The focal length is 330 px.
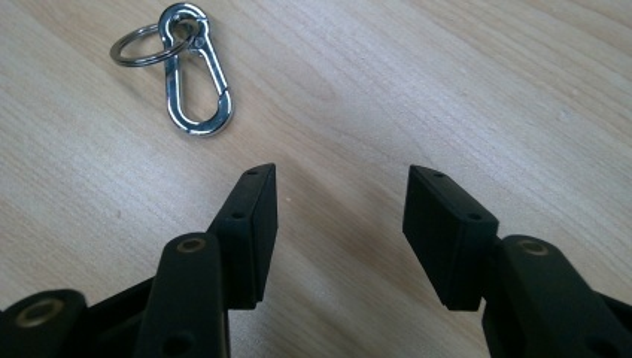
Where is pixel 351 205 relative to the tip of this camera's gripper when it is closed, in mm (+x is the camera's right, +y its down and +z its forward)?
(4, 3, 7)

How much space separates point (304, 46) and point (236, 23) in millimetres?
28

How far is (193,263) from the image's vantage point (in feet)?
0.206

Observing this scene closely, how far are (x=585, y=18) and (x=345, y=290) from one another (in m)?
0.139

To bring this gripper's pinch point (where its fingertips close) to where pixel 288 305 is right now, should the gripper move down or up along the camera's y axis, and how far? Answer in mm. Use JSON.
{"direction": "down", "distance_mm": 39}

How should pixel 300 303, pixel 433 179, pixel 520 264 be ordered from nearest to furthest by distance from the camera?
pixel 520 264
pixel 433 179
pixel 300 303

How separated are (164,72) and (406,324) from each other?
12.9 cm

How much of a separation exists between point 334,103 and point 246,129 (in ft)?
0.113

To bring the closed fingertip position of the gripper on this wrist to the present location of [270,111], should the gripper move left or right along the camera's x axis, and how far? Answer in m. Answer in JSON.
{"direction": "left", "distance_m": 0.026}

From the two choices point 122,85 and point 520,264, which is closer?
point 520,264

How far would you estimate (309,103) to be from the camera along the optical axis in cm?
12.2

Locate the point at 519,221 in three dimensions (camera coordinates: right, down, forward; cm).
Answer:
(7.5, 1.6, 11.8)

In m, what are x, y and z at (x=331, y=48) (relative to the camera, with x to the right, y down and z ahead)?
(0.006, -0.050, 0.124)

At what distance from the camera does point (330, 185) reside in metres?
0.120

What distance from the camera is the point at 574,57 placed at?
124 millimetres

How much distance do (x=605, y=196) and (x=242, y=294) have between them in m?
0.134

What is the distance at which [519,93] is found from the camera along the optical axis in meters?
0.123

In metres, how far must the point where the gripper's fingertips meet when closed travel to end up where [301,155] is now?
0.022

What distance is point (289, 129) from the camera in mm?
121

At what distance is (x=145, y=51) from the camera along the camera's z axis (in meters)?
0.124

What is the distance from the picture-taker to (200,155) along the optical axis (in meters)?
0.121

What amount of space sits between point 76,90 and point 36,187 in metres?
0.039

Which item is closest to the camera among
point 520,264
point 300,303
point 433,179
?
point 520,264

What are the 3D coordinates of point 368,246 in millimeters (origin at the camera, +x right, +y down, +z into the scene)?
(19, 25, 118)

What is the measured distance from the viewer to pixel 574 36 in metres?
0.124

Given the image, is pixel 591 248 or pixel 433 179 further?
pixel 591 248
